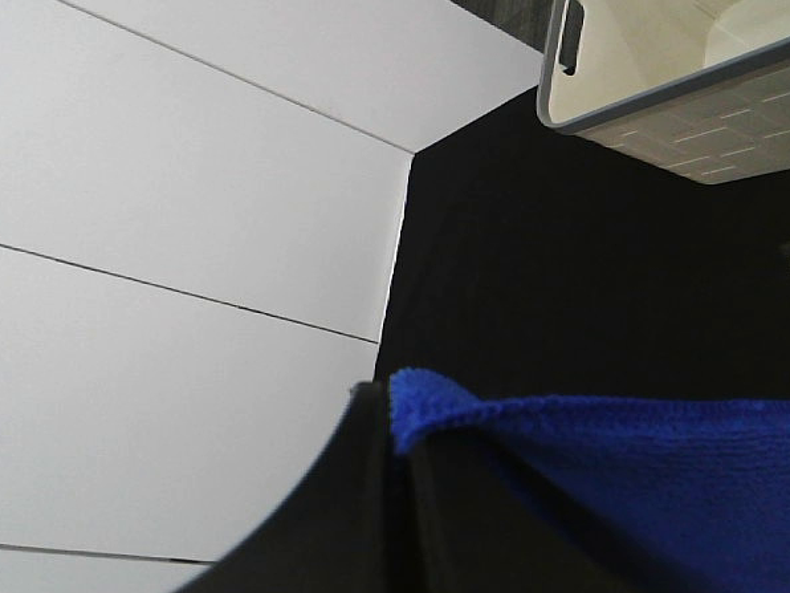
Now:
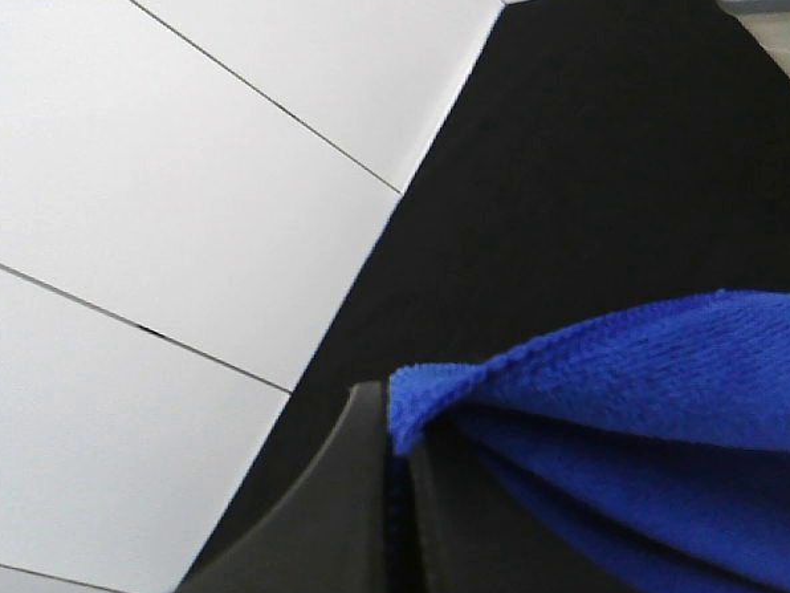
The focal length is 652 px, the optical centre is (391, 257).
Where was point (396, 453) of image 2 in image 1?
on the gripper
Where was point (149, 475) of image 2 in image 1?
out of view
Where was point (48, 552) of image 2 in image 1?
out of view
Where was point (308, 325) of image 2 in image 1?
hidden
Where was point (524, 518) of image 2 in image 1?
on the gripper
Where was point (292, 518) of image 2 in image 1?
on the gripper
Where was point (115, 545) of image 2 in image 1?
out of view
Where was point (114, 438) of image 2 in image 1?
out of view
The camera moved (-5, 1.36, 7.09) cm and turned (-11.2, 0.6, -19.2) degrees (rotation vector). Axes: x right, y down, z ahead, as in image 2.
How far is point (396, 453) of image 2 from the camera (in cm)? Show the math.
Same point in image 1: it moves with the camera, so can't triangulate
Depth by eye: about 9.3 cm
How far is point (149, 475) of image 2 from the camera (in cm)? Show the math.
Same point in image 1: out of view, so can't triangulate
Depth by eye: about 76.5 cm
